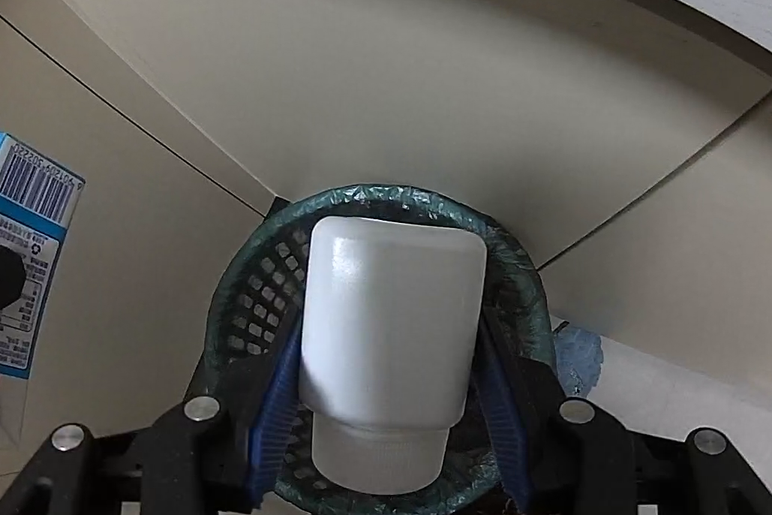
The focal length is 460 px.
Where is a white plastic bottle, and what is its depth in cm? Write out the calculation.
Location: (392, 296)
Edges: (301, 348), (470, 367)
Span in the image = sqrt((470 - 301)**2 + (367 - 348)**2) = 170 px
Actual span ~ 3.8 cm
Distance = focal length * actual span / span in the image = 460 * 3.8 / 170 = 10.3 cm
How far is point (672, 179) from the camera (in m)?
0.17
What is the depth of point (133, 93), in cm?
41.3
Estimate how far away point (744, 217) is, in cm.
16.4
